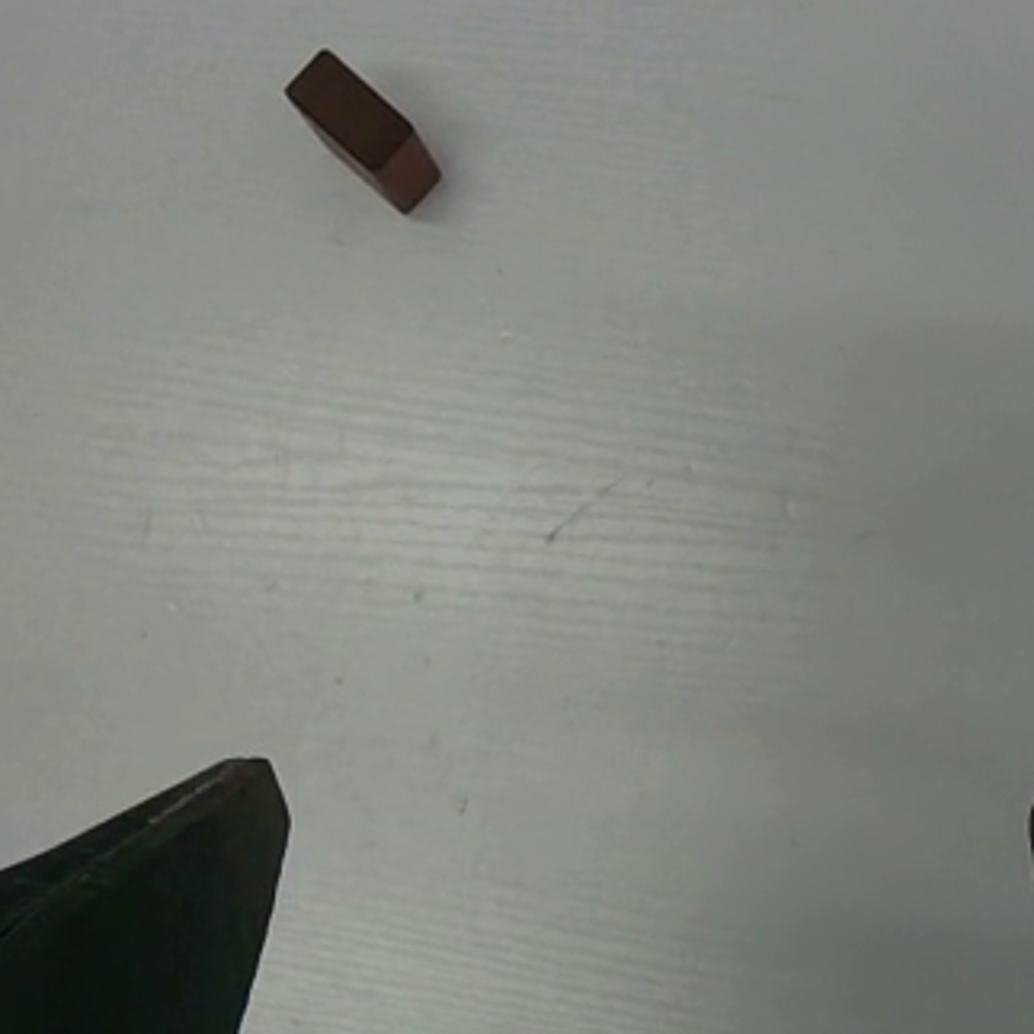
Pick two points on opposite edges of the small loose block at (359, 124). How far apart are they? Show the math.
Actual size ~ 3.8 cm
Endpoints: (303, 68), (427, 192)
Size in pixels = sqrt((427 - 303)**2 + (192 - 68)**2) = 175 px
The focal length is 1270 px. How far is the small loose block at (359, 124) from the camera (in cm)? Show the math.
Depth = focal length * actual size / size in pixels = 1270 * 3.8 / 175 = 27.6 cm
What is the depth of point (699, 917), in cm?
29.9
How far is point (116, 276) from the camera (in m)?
0.314
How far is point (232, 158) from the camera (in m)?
0.314
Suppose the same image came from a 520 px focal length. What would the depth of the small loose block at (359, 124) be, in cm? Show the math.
Depth = focal length * actual size / size in pixels = 520 * 3.8 / 175 = 11.3 cm
